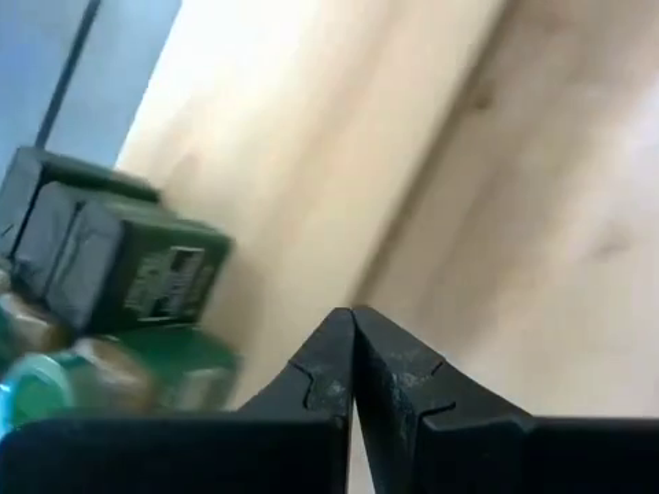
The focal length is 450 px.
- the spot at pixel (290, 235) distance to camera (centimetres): 24
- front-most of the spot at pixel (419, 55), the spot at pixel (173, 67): spot at pixel (419, 55)
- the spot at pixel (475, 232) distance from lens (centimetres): 25
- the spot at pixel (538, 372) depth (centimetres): 23
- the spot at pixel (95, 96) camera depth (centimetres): 160
